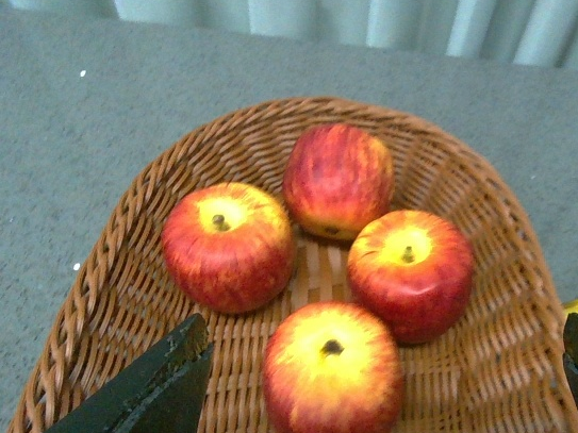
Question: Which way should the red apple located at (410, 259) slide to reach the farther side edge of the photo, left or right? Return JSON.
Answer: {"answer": "left"}

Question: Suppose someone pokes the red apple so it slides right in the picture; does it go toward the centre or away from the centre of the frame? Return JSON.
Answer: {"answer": "away from the centre"}

